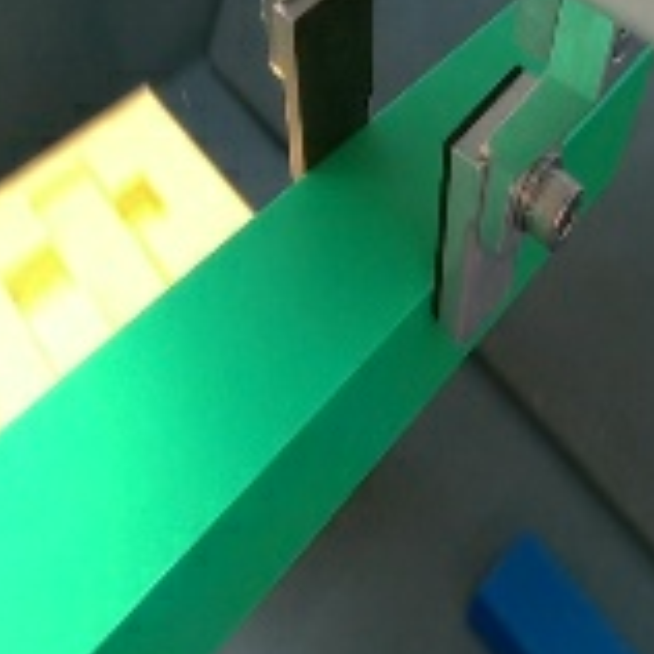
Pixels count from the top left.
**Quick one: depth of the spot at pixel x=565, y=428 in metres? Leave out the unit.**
0.375

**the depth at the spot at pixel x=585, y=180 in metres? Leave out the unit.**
0.199

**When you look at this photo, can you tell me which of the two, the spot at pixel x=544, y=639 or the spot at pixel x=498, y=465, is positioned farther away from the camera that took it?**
spot at pixel x=498, y=465

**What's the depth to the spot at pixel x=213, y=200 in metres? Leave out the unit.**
0.404

